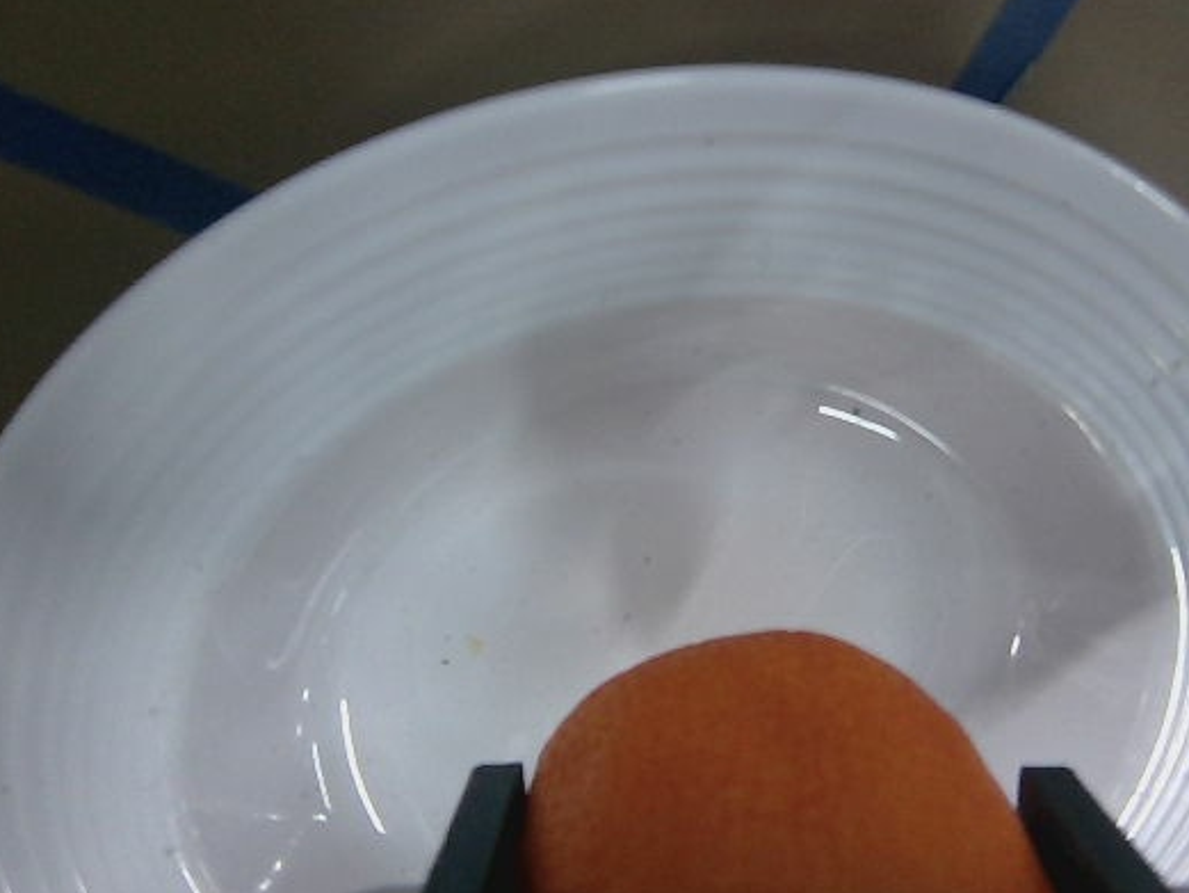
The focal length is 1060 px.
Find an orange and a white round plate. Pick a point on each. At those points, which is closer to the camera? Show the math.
Orange: at (756, 807), depth: about 12.4 cm
White round plate: at (583, 377), depth: about 14.7 cm
Depths: 12.4 < 14.7
Closer to the camera: orange
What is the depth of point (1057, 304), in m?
0.144
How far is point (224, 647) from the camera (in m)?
0.153
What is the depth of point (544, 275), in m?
0.129
